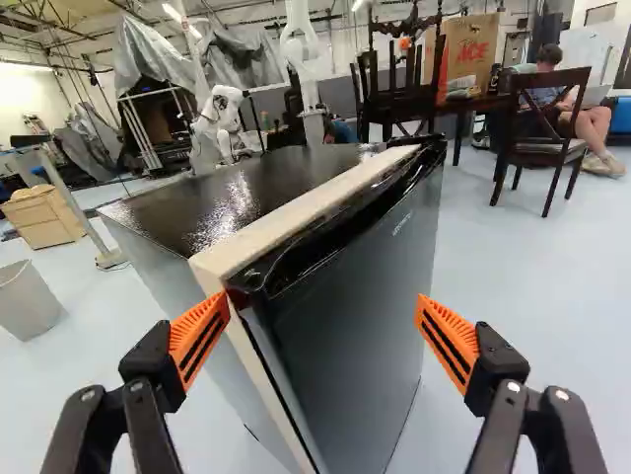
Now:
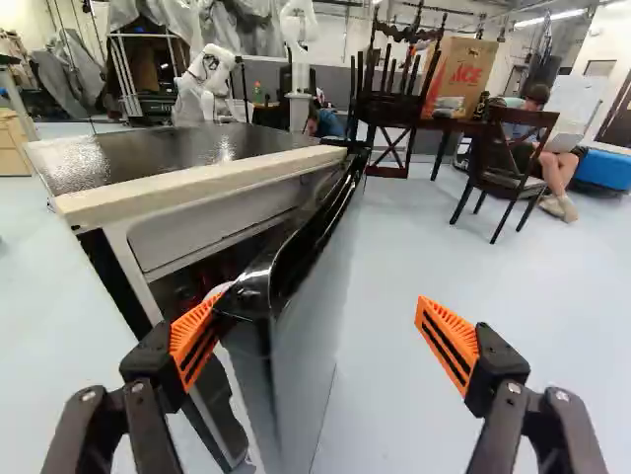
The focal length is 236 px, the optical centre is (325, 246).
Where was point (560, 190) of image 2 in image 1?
[599, 146]
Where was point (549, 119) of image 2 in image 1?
[581, 75]
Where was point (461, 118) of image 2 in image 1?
[478, 96]
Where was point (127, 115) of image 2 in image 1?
[148, 169]
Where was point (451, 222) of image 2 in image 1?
[491, 204]
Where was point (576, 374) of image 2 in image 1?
out of view
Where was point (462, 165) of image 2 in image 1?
[483, 143]
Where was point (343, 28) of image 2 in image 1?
[328, 41]
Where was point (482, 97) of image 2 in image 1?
[494, 70]
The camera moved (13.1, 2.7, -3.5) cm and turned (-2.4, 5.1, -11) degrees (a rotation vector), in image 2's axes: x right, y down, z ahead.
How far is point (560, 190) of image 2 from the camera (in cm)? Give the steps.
Same point in image 1: (599, 146)
Lens distortion: too large to triangulate
Depth by eye ≈ 232.4 cm
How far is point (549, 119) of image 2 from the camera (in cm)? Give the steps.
Same point in image 1: (581, 75)
Lens distortion: too large to triangulate
Depth by eye ≈ 134.9 cm
